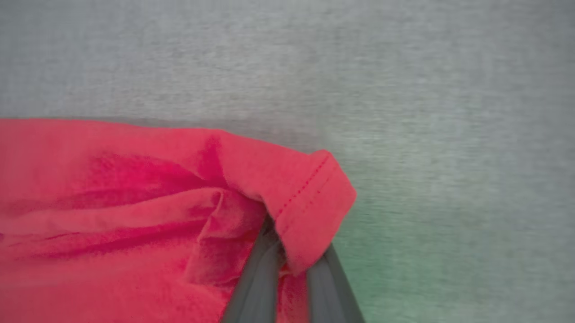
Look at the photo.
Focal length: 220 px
Determine whether the garment at column 134, row 202 is positioned at a distance of less than 10 inches from the camera. yes
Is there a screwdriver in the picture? No, there is no screwdriver in view.
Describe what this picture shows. A piece of red fabric lies crumpled on a plain grey surface, with dark gripper fingers at the bottom edge touching or holding it.
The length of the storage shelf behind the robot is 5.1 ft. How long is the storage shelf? 5.1 ft
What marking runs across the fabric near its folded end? A line of stitching
